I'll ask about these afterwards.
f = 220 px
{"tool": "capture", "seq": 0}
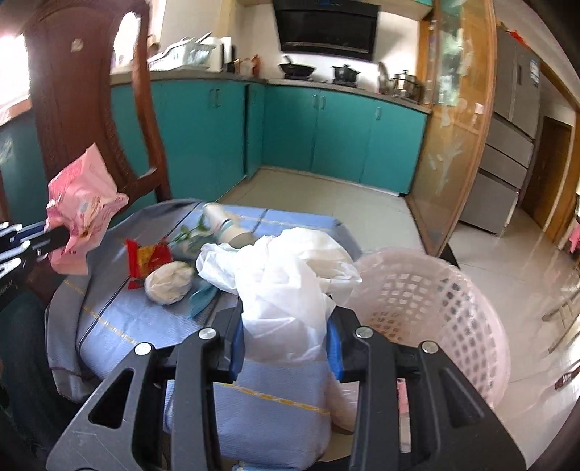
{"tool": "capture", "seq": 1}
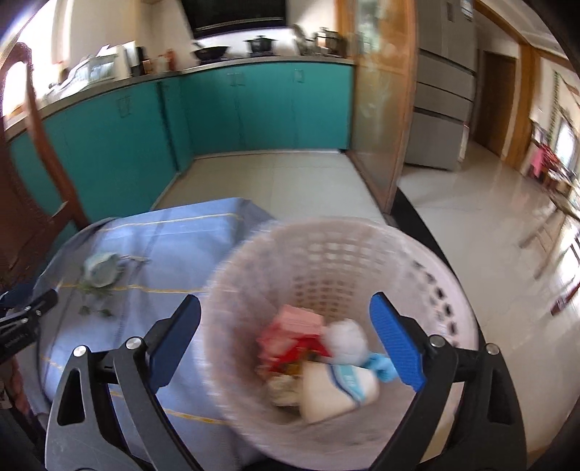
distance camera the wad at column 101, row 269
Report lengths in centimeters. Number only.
24.0
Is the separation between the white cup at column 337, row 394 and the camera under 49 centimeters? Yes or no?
Yes
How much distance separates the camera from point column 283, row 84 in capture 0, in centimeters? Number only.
141.0
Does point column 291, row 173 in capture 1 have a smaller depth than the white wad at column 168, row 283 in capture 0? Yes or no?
No
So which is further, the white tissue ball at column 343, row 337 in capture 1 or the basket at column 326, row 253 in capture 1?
basket
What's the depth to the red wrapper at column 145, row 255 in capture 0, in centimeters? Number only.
25.5
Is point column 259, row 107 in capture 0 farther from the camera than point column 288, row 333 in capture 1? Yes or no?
Yes
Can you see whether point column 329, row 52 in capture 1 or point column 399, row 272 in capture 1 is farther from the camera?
point column 329, row 52 in capture 1
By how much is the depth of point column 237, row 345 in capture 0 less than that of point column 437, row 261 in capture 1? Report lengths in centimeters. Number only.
14.8
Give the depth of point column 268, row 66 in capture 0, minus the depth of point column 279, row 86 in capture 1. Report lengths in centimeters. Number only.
40.2
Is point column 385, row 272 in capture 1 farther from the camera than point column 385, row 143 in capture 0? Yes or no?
No
